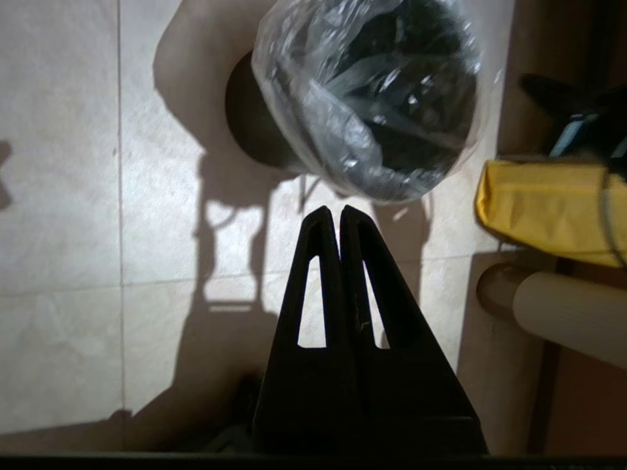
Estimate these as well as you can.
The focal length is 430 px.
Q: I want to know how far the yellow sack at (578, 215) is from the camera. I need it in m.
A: ~0.838 m
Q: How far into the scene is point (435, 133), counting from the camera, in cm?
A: ~53.6 cm
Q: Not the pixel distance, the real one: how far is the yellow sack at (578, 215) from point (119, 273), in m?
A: ~0.837 m
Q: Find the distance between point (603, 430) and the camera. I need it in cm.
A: ~113.0 cm
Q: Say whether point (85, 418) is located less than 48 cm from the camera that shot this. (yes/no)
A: no
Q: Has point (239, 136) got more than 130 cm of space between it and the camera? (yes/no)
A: no
